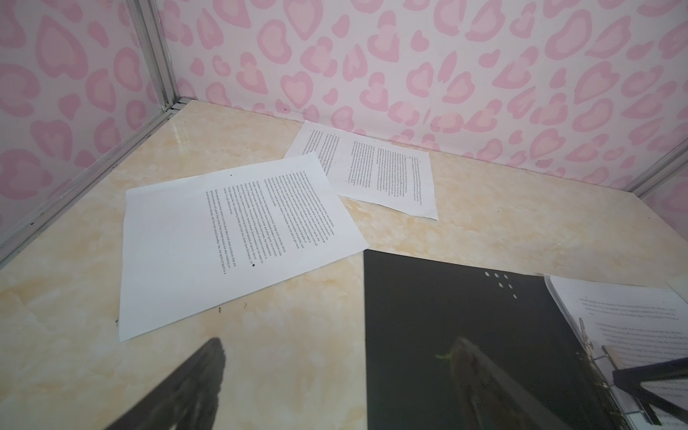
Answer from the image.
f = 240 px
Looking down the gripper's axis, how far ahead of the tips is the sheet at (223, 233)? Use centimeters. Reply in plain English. The forward offset of the sheet at (223, 233) from the gripper's fingertips along the tool axis is 22.0 centimeters.
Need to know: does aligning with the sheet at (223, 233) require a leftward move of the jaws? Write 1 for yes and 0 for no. 1
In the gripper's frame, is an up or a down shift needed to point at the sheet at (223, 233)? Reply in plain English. To aim directly at the sheet at (223, 233), the end effector must shift, in its own frame, down.
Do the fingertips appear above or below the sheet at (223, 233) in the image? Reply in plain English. The fingertips appear below the sheet at (223, 233) in the image.
